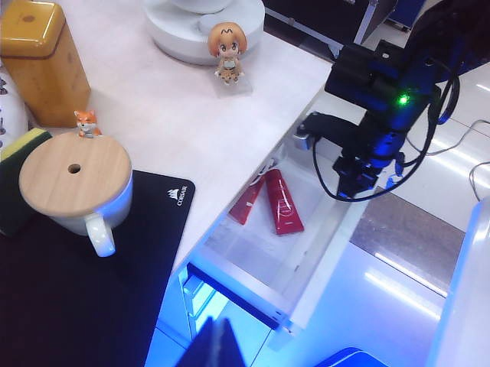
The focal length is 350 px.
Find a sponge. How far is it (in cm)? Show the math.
Pixel: (16, 212)
Edges: (6, 234), (28, 131)
Span in the image = √((28 − 6)² + (234 − 131)²) = 105 px
True span ≈ 11.5 cm
Depth = focal length × true span / span in the image = 350 × 11.5 / 105 = 38.3 cm
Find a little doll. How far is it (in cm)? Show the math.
Pixel: (227, 40)
Edges: (222, 23), (235, 82)
Span in the image = √((235 − 222)² + (82 − 23)²) = 60 px
True span ≈ 8.7 cm
Depth = focal length × true span / span in the image = 350 × 8.7 / 60 = 50.7 cm
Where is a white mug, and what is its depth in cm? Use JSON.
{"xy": [96, 225], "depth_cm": 33.4}
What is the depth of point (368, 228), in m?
1.292
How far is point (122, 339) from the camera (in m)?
0.347
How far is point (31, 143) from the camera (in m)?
0.373
